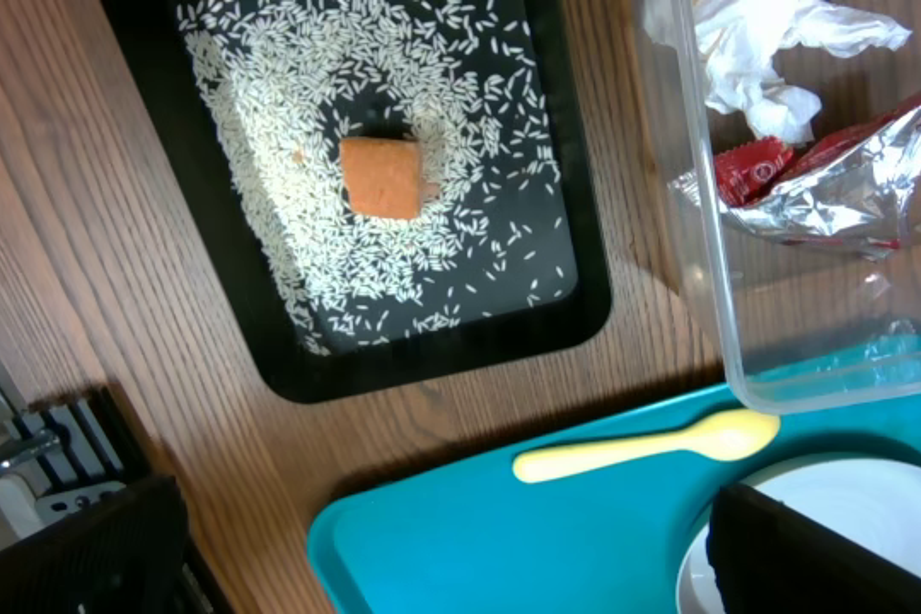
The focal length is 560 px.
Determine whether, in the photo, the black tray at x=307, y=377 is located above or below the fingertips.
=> The black tray at x=307, y=377 appears above the fingertips in the photo.
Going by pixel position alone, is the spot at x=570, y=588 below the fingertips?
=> Yes.
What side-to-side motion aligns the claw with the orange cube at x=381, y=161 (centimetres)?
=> Roughly 3.2 centimetres left for the orange cube at x=381, y=161.
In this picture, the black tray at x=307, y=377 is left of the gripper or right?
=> My answer: left.
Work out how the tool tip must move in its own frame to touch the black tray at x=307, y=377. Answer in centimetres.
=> In the end effector's own frame, reaching the black tray at x=307, y=377 takes a move of 8.0 centimetres left, 10.2 centimetres down and 19.5 centimetres forward.
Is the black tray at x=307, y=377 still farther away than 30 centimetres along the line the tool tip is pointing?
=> no
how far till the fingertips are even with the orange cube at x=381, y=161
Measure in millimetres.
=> About 197 millimetres along the axis.
